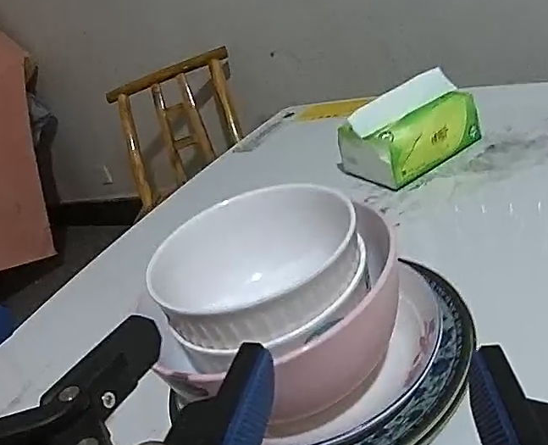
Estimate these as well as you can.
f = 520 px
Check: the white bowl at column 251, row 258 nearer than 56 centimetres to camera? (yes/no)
Yes.
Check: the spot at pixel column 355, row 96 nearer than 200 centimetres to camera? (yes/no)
Yes.
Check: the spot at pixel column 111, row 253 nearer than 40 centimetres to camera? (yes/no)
No.
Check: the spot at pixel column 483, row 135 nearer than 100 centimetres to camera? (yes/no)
Yes.
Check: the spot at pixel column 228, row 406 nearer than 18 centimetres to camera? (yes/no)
Yes.
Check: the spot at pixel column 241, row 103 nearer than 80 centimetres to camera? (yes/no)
No.
